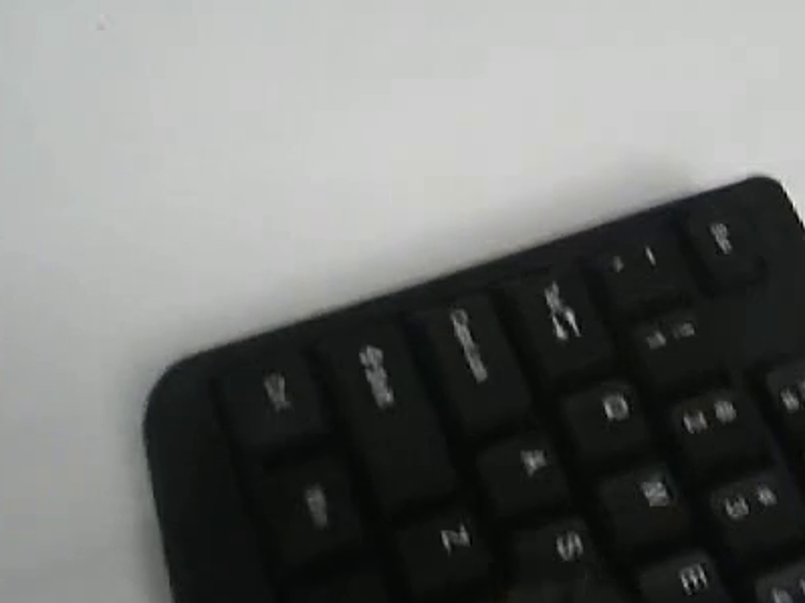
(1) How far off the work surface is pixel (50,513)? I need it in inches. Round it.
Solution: 0 inches
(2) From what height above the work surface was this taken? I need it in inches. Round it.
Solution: 8 inches
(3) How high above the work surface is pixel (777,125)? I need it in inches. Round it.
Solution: 0 inches
